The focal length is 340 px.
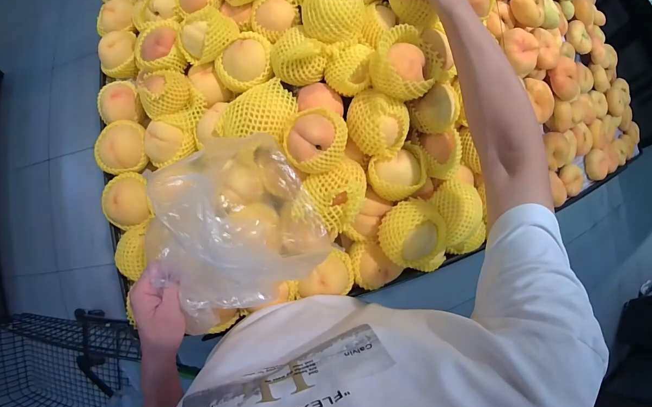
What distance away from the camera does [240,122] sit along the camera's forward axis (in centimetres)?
44.7

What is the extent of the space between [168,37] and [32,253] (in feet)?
4.82

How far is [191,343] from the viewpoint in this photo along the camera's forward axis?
24.10 inches

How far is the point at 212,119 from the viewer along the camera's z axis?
46.5cm

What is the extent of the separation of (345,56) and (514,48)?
1.078 ft

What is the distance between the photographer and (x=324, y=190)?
43.8cm

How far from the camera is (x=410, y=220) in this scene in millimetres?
451

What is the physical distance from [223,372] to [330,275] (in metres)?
0.23

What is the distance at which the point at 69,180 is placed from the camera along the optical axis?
4.082 feet

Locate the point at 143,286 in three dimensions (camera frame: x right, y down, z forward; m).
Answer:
(-0.198, 0.098, 0.326)

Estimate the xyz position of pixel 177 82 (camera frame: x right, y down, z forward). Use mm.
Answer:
(-222, -181, 448)

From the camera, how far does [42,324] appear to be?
2.458 feet

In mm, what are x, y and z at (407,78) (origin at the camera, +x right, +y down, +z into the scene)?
(105, -151, 387)

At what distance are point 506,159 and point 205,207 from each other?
0.29 metres

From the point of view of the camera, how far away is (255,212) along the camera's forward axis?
0.46m

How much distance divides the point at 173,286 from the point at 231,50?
1.123 ft

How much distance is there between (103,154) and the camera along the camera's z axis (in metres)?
0.45
